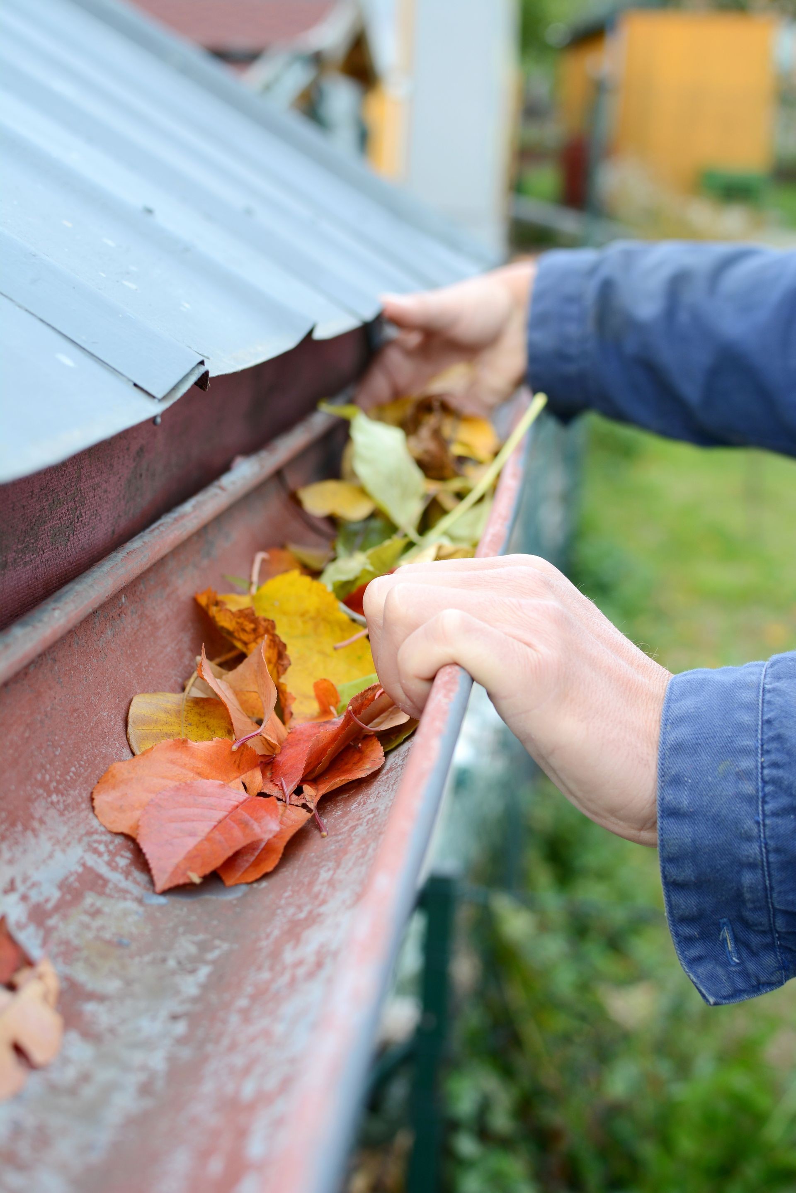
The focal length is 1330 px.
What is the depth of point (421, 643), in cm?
45.3
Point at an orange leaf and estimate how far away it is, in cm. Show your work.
Location: (163, 774)
Endpoints: (94, 804), (247, 746)
Size in pixels = sqrt((247 - 94)**2 + (804 - 746)**2) = 164 px
Physical size ~ 5.7 cm
Depth = focal length * physical size / size in pixels = 1330 * 5.7 / 164 = 46.2 cm
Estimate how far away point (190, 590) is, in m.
0.534
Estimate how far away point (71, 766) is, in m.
0.449
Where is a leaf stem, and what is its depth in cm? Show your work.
Location: (484, 479)
Endpoints: (411, 562), (547, 399)
Size in pixels = sqrt((547 - 411)**2 + (562 - 399)**2) = 212 px
Physical size ~ 10.5 cm
Depth = focal length * physical size / size in pixels = 1330 * 10.5 / 212 = 65.9 cm
